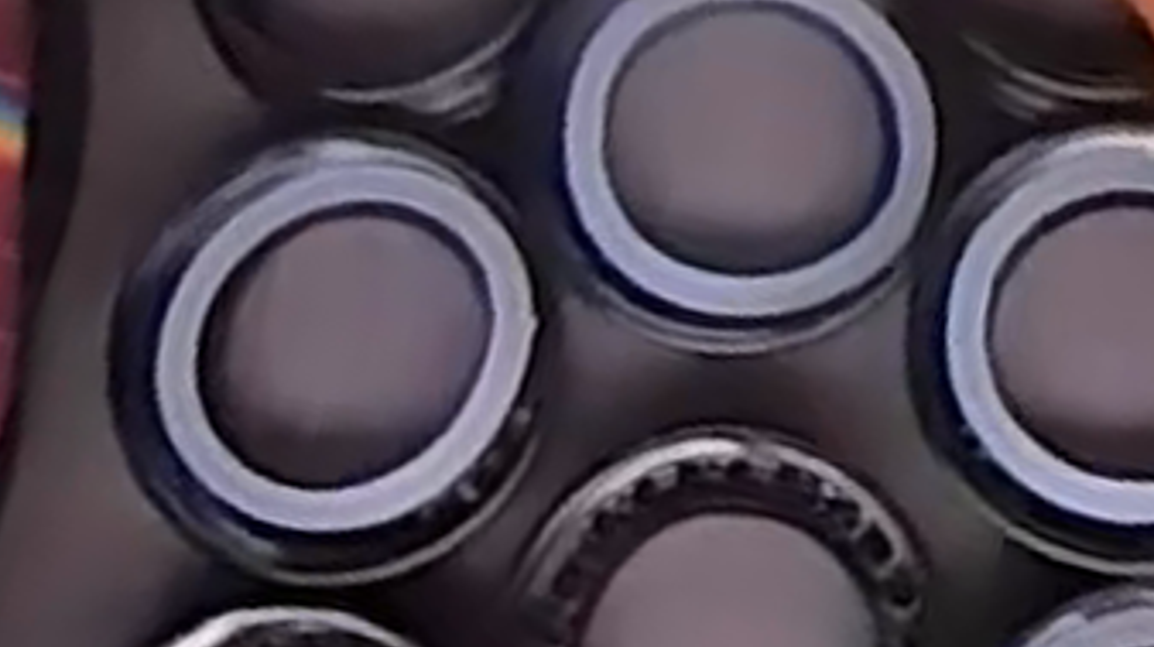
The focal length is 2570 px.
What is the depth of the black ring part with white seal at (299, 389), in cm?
39.8
